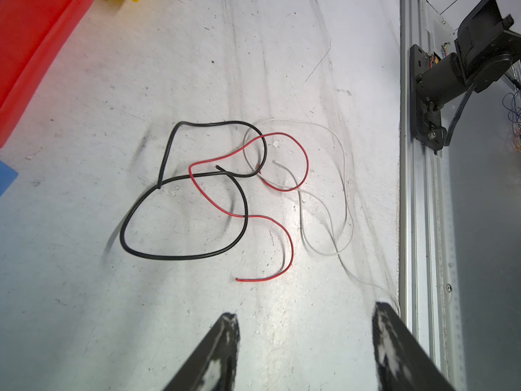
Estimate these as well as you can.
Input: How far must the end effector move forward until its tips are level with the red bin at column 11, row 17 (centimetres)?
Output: 8.8 centimetres
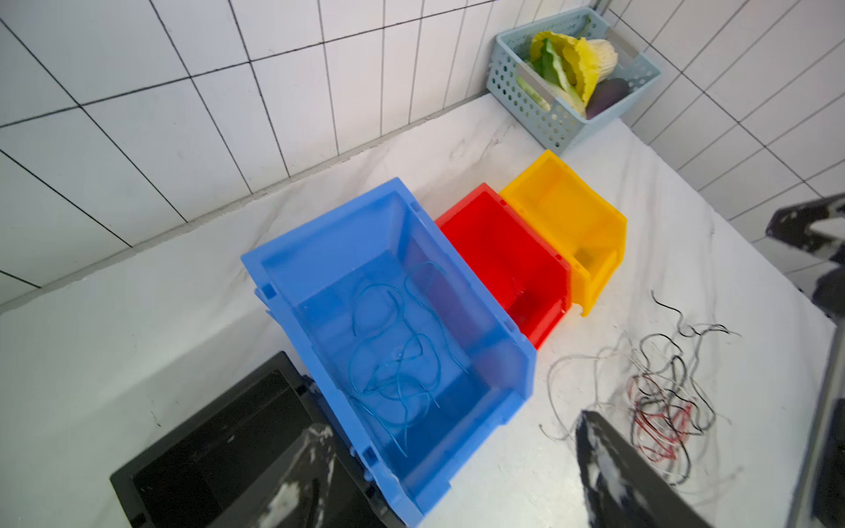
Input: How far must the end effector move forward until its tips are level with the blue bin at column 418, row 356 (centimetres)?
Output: 19.3 centimetres
